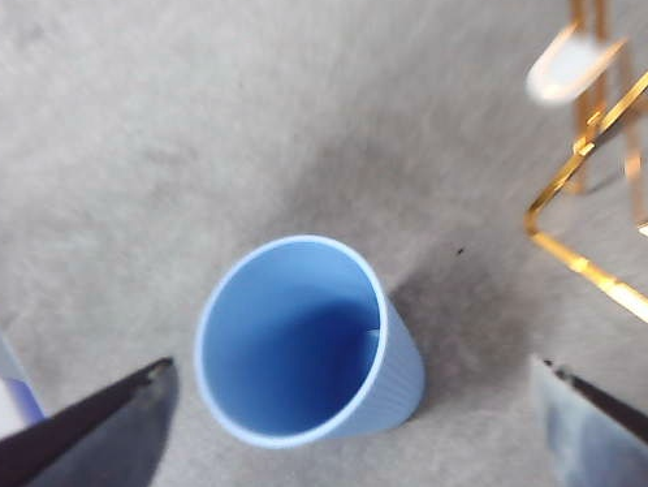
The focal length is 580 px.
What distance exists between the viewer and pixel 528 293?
302 millimetres

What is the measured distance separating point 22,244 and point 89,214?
0.200ft

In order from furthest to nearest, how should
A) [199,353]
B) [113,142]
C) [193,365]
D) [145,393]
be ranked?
[113,142]
[193,365]
[199,353]
[145,393]

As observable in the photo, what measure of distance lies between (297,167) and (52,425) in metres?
0.31

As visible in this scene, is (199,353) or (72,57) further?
(72,57)

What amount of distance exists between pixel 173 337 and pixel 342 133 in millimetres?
172

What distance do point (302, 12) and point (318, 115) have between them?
97mm

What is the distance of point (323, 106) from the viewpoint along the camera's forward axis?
0.41 m

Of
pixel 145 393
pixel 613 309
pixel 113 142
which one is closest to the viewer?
pixel 145 393

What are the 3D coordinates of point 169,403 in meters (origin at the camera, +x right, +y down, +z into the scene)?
(-0.032, 0.033, 0.123)

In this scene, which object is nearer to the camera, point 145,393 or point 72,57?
point 145,393

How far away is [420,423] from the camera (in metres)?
0.30

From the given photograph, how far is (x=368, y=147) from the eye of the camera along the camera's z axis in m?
0.38

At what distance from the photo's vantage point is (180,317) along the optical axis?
385 mm

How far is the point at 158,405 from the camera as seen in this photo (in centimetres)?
11.6

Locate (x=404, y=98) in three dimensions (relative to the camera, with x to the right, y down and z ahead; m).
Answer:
(0.052, -0.095, 0.382)

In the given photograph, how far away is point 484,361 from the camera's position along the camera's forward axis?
29.8 cm

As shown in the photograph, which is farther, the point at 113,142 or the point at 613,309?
the point at 113,142

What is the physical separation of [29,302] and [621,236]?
1.298 ft

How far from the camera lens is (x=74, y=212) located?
1.504 feet

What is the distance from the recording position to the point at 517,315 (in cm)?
30.0

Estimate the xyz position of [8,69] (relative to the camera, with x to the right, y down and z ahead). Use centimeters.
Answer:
(-28.8, -15.9, 56.8)

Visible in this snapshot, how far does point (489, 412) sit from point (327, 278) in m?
0.11
